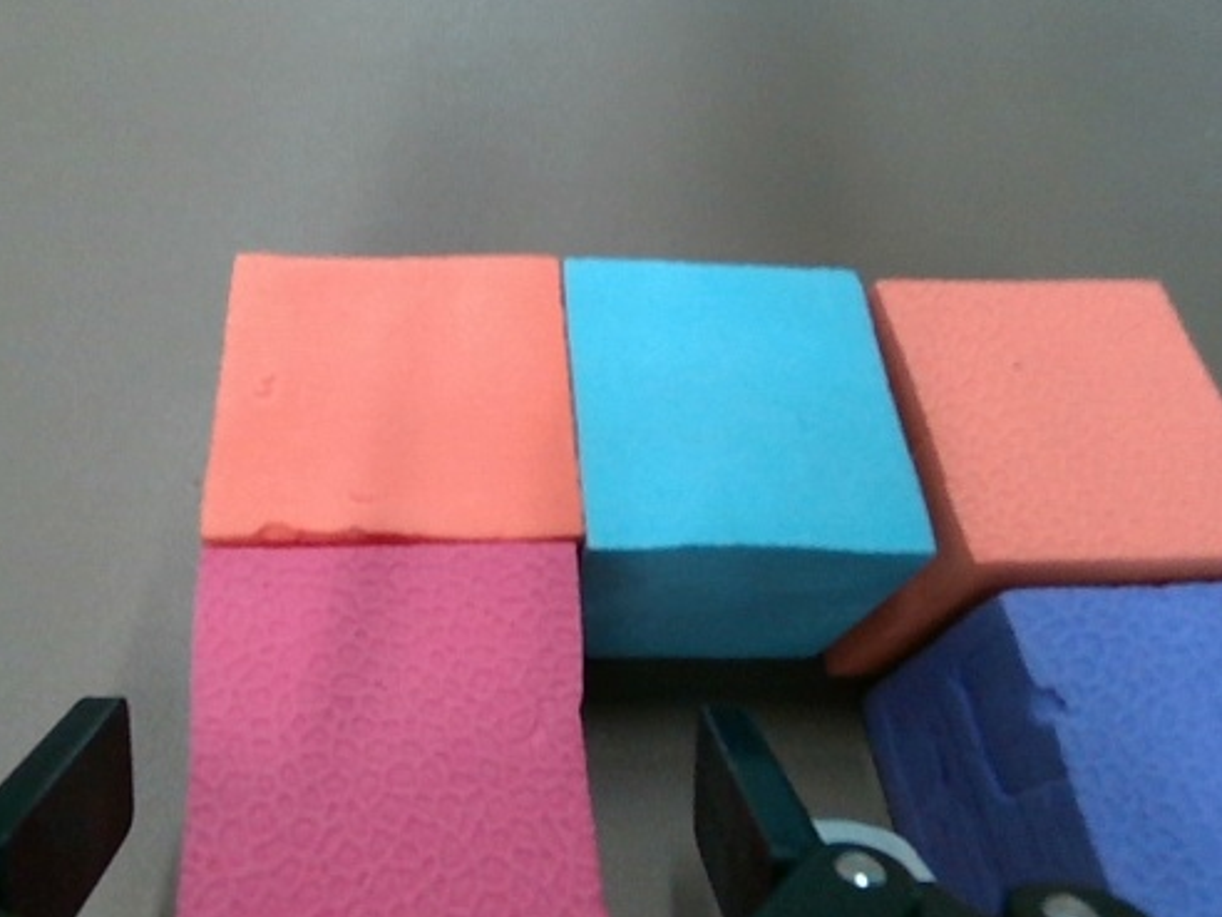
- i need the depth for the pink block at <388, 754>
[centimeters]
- Approximately 14 centimeters.
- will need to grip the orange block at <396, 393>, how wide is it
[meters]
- Just about 0.06 meters.
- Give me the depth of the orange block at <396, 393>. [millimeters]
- The camera is 167 millimeters from the orange block at <396, 393>.
